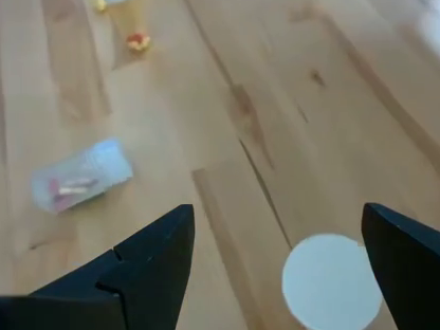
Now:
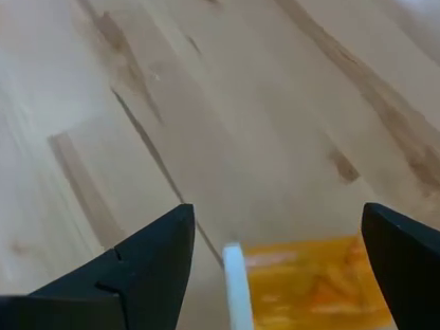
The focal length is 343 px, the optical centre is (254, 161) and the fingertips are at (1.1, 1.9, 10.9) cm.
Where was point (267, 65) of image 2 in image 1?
[358, 137]
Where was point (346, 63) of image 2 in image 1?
[424, 144]
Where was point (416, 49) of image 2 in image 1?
out of view
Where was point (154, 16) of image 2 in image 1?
[275, 90]
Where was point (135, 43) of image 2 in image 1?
[259, 109]
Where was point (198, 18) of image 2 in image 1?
[308, 95]
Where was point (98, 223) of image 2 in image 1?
[222, 243]
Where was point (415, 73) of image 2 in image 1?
out of view
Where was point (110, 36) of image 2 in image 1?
[241, 101]
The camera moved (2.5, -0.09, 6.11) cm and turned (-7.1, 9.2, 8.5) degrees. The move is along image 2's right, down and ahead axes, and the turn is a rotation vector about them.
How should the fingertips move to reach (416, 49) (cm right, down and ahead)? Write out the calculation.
Match in image 1: out of view, so can't triangulate
Estimated depth ≈ 21.7 cm
Right of the camera = (x − centre x) × depth ÷ focal length = (416 − 254) × 21.7 ÷ 343 = 10.2 cm
Down from the camera = (y − centre y) × depth ÷ focal length = (49 − 161) × 21.7 ÷ 343 = -7.1 cm
From the fingertips = (right, down, depth) − fingertips = (10.2, -7.1, 21.7) − (1.1, 1.9, 10.9) = (9.1, -9.0, 10.8) cm
Between the fingers? no
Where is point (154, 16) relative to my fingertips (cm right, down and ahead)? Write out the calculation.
Match in image 1: (275, 90)
Lens distortion: small
Corrected for the turn = (275, 90) rotated by (7.1, -9.2, -8.5) degrees = (205, 46)
Disparity in x = 205 − 154 = 51 px
Pixels from centre = 205 − 254 = -49 px
Depth = (focal length × move right − pixels from centre × move ahead) ÷ disparity = (343 × 2.5 − (-49) × 6.11) ÷ 51 = (857.5 − (-299.39)) ÷ 51 = 1156.89 ÷ 51 = 22.7 cm
Right of the camera = (x − centre x) × depth ÷ focal length = (154 − 254) × 22.7 ÷ 343 = -6.6 cm
Down from the camera = (y − centre y) × depth ÷ focal length = (16 − 161) × 22.7 ÷ 343 = -9.6 cm
From the fingertips = (right, down, depth) − fingertips = (-6.6, -9.6, 22.7) − (1.1, 1.9, 10.9) = (-7.7, -11.5, 11.8) cm
Between the fingers? no
